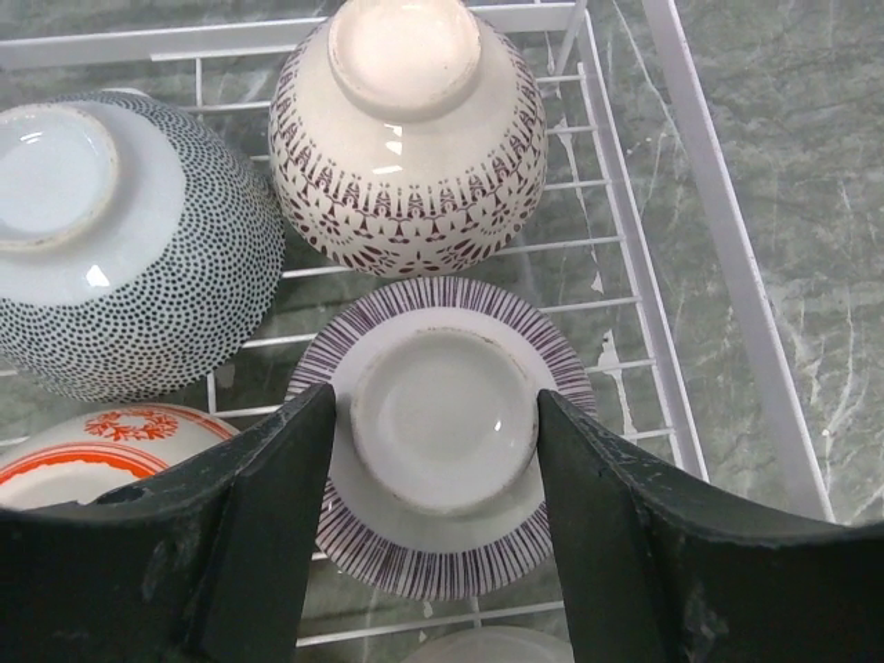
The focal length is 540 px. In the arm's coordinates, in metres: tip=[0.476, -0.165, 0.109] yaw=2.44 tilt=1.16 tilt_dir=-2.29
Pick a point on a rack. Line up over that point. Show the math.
Rack: pixel (587, 224)
Going straight down, the gripper lands at: (445, 403)
Gap right in the picture ≈ 0.074 m
Gap up in the picture ≈ 0.104 m
Picture right, in the arm's axes = (cos(yaw), sin(yaw)) = (cos(2.44), sin(2.44)) = (-0.764, 0.645)
Picture up, in the arm's axes = (-sin(yaw), cos(yaw)) = (-0.645, -0.764)
Move = gap right × picture right + gap up × picture up = 0.074 × (-0.764, 0.645) + 0.104 × (-0.645, -0.764) = (-0.124, -0.032) m
New position = tip + move = (0.476, -0.165) + (-0.124, -0.032) = (0.352, -0.197) m
Distance to move = √((-0.124)² + (-0.032)²) = 0.128 m
Lined up already (within 0.02 m)? 0.128 ≥ 0.02, so no
